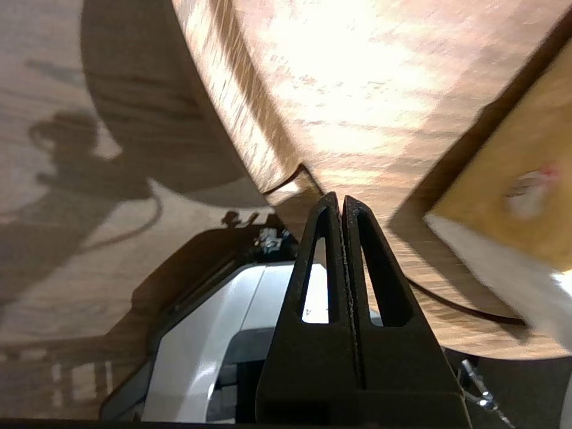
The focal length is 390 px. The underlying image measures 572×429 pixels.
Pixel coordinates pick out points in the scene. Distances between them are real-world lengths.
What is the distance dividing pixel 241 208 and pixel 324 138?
658mm

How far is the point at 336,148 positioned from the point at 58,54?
2.246ft

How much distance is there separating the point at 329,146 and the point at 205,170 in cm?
63.9

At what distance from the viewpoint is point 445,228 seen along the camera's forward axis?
5.94 inches

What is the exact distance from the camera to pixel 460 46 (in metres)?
0.14

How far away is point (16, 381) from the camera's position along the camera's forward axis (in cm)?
78.1

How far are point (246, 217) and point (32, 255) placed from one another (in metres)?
0.39

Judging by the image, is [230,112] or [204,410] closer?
[230,112]

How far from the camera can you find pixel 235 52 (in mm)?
118

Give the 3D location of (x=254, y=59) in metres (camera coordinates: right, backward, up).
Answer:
(-0.010, -0.125, 0.050)

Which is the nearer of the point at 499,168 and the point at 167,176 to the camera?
the point at 499,168

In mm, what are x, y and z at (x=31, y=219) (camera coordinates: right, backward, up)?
(-451, -713, -9)

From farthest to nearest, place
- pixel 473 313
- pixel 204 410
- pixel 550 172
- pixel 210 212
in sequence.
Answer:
pixel 210 212 > pixel 204 410 > pixel 473 313 > pixel 550 172

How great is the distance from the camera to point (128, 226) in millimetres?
752

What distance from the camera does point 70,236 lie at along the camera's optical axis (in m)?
0.73

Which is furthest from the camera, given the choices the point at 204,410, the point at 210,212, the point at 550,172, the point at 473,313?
the point at 210,212

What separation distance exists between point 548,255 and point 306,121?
0.09 metres

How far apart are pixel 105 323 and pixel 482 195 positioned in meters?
0.82

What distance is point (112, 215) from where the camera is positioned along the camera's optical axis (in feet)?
2.43

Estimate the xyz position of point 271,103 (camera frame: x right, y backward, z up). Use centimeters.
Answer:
(-0.5, -13.0, 3.7)

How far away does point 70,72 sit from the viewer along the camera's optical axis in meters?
0.67

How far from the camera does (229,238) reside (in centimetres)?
80.1

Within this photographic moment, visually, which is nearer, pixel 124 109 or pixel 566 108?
pixel 566 108
